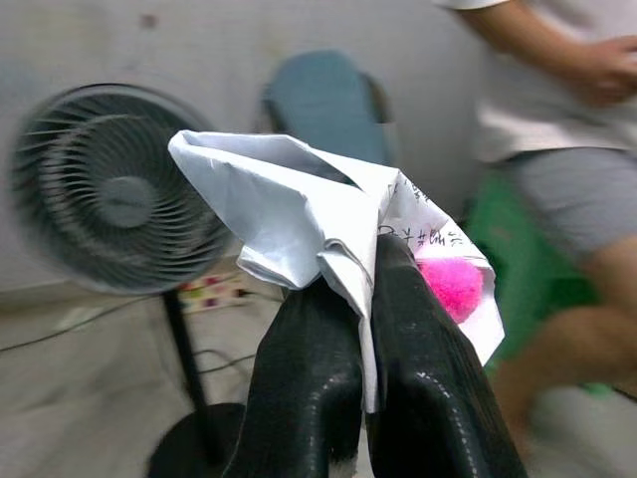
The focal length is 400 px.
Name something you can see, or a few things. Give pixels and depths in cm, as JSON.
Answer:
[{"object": "small pink fluffy ball", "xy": [454, 285], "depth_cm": 10.1}, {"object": "crumpled white paper", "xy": [299, 205], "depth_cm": 7.3}]

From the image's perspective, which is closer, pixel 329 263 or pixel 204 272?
pixel 329 263

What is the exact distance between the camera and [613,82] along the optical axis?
0.580 metres

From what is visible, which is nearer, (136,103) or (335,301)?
(335,301)

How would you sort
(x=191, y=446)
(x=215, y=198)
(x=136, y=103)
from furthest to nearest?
1. (x=191, y=446)
2. (x=136, y=103)
3. (x=215, y=198)

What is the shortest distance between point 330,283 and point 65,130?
486mm

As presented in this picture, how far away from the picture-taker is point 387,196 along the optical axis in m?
0.089

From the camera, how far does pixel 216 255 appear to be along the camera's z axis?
0.516 metres

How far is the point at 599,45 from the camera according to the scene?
1.937 ft

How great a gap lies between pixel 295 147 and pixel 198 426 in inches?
33.35

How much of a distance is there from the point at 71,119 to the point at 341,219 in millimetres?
477

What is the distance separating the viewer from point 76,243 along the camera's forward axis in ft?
1.601

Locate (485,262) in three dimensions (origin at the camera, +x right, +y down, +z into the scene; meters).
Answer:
(0.043, 0.007, 0.106)

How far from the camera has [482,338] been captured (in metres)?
0.111

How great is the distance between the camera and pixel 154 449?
0.883 m

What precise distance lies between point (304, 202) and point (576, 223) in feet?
2.091

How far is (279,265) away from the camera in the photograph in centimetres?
7.4

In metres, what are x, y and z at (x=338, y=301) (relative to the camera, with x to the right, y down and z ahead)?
(0.003, 0.010, 0.065)
